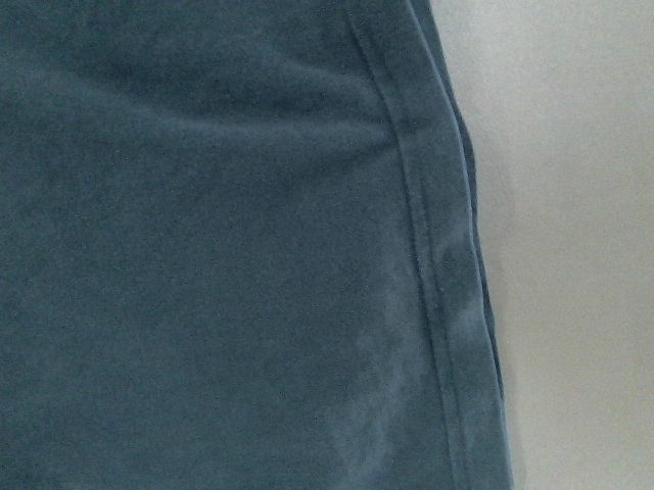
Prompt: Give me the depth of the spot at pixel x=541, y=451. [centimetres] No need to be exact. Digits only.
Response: 19

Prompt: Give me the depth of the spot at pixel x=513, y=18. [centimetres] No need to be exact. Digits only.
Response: 18

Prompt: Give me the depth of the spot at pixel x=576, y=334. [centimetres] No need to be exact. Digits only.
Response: 18

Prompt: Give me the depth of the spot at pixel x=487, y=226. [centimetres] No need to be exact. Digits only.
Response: 18

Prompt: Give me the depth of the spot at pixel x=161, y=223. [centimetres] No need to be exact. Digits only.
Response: 18

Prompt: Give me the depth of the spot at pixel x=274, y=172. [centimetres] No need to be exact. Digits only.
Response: 18

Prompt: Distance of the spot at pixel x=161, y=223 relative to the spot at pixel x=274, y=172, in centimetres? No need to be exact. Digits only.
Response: 5

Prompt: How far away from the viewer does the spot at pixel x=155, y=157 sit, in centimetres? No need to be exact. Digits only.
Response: 18

